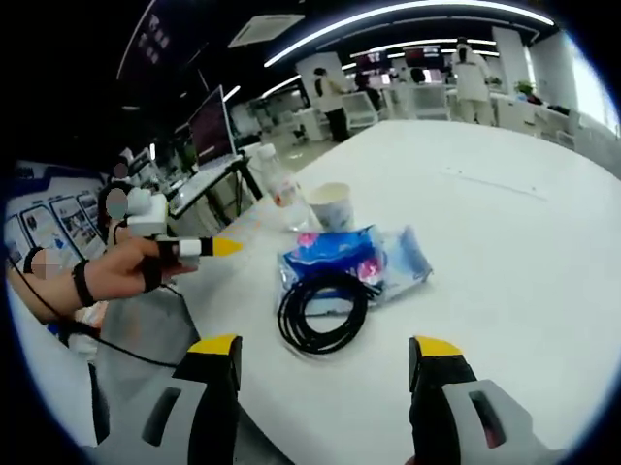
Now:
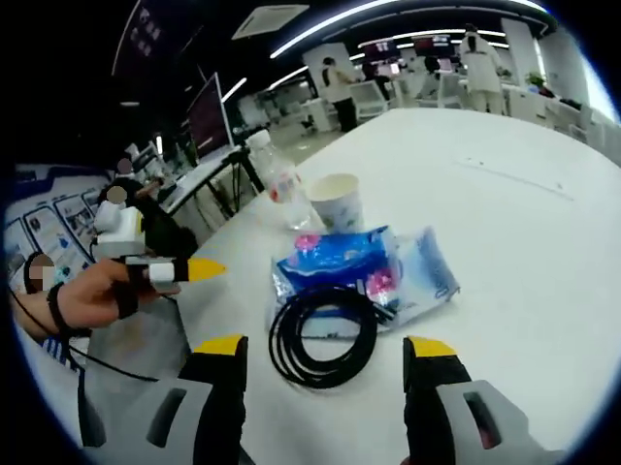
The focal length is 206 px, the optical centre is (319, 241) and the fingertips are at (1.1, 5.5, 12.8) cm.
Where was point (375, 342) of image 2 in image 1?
[365, 315]
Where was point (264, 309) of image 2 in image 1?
[272, 294]
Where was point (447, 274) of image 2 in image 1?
[423, 260]
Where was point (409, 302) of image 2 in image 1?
[393, 283]
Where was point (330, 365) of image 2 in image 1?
[329, 336]
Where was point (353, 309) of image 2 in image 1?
[348, 290]
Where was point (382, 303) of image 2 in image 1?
[370, 283]
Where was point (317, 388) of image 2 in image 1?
[318, 355]
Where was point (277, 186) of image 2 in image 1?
[281, 193]
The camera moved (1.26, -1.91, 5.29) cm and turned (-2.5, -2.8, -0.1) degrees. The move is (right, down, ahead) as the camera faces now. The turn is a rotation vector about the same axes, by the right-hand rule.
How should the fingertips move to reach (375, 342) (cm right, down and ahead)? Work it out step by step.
Same point in image 1: (365, 315)
Lens distortion: too large to triangulate
Estimated depth ≈ 15.9 cm
Right of the camera ≈ 4.8 cm
Down from the camera ≈ 8.8 cm
From the fingertips = (right, down, depth) − fingertips = (4.8, 8.8, 15.9) − (1.1, 5.5, 12.8) = (3.7, 3.3, 3.1) cm
Would the fingertips close on that exact spot? no
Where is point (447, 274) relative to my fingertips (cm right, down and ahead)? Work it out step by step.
Same point in image 1: (423, 260)
Lens distortion: too large to triangulate
Estimated depth ≈ 17.0 cm
Right of the camera ≈ 12.4 cm
Down from the camera ≈ 3.2 cm
From the fingertips = (right, down, depth) − fingertips = (12.4, 3.2, 17.0) − (1.1, 5.5, 12.8) = (11.3, -2.3, 4.2) cm
Would the fingertips close on that exact spot? no
